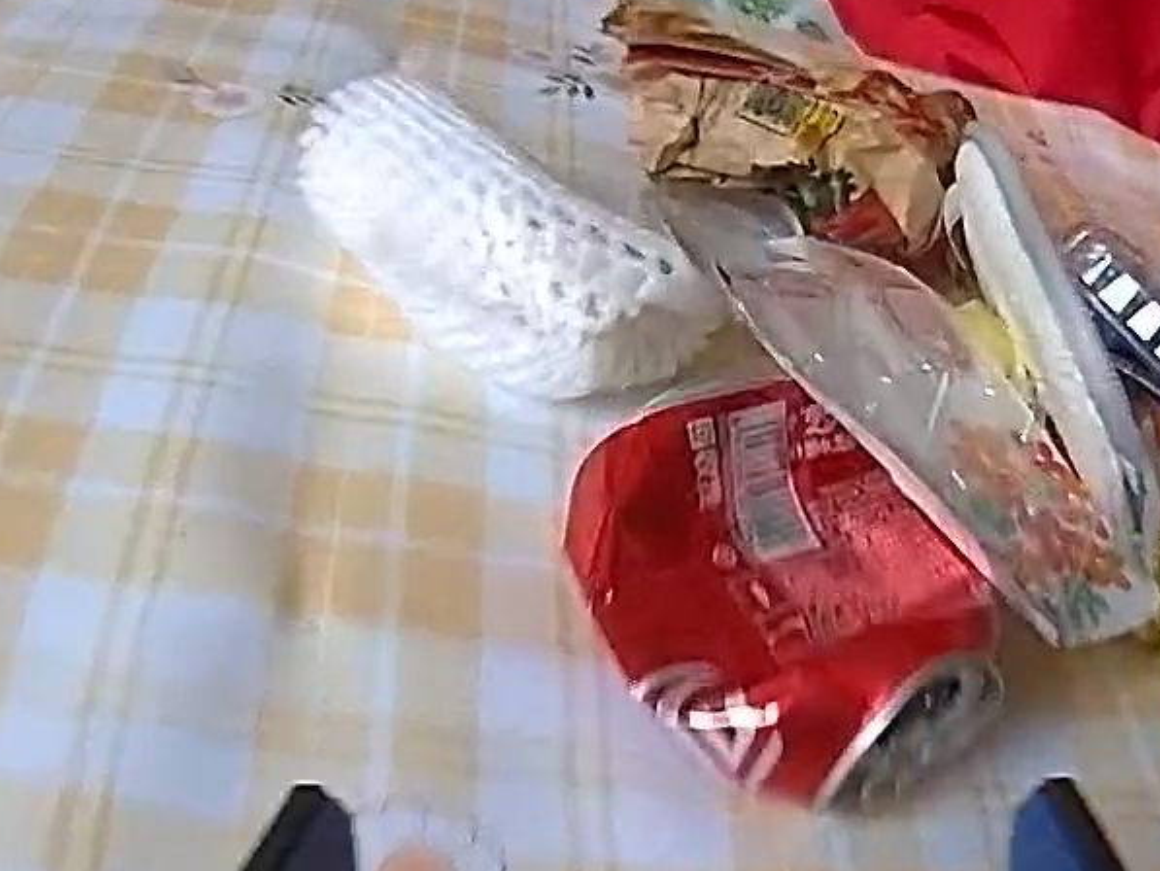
Viewed in portrait after a clockwise quarter-turn, does the crushed red can at pixel [764, 584] lie toward the top or bottom?
A. bottom
B. top
Answer: A.
If you stood opposite the camera facing the lens, which side is the crushed red can at pixel [764, 584] on, right or left?
A. right
B. left
Answer: B.
